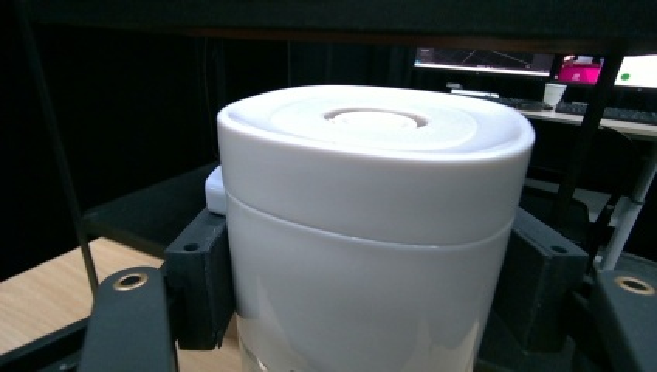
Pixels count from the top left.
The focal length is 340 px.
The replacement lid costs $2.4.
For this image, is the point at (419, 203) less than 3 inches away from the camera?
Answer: yep
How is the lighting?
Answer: Dim, with dark surroundings
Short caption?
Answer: White lidded container between gripper jaws
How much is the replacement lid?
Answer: $2.4
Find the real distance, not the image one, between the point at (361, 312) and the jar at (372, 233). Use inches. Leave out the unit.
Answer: 0.6
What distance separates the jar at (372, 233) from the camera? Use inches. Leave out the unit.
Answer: 2.2
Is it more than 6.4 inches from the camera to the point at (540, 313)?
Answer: nope
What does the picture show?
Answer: A glossy white container with a round lid sits between two dark gripper jaws, with a desk and screens in the background.
